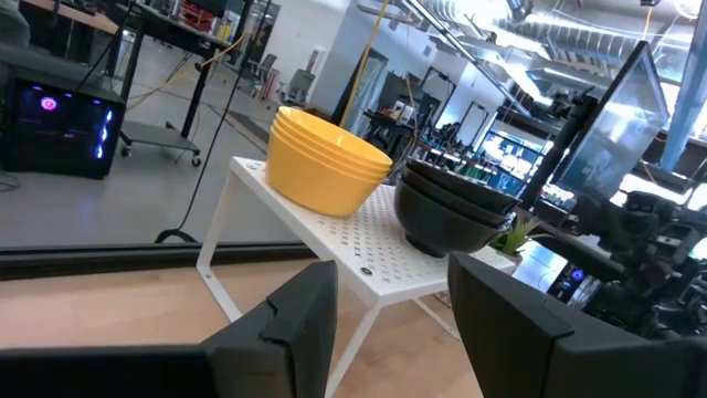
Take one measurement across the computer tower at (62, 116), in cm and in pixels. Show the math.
Actual size ≈ 52.4 cm
Edges: (49, 171), (71, 80)
Apparent size = sqrt((71 - 49)^2 + (171 - 80)^2) = 94 px
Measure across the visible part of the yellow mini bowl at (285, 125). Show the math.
Actual size ≈ 10.0 cm
Edges: (276, 122), (379, 172)
Apparent size = sqrt((379 - 276)^2 + (172 - 122)^2) = 114 px
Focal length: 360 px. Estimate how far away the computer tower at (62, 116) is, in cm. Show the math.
Depth = focal length * actual size / apparent size = 360 * 52.4 / 94 = 200.7 cm
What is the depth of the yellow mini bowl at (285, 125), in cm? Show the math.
Depth = focal length * actual size / apparent size = 360 * 10.0 / 114 = 31.6 cm
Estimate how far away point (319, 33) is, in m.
4.219
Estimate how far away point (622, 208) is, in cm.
53.9
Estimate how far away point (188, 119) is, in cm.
311.8
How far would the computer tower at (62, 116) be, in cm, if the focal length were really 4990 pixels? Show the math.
Depth = focal length * actual size / apparent size = 4990 * 52.4 / 94 = 2781.7 cm
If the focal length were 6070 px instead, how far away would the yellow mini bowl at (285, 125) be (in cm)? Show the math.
Depth = focal length * actual size / apparent size = 6070 * 10.0 / 114 = 532.5 cm
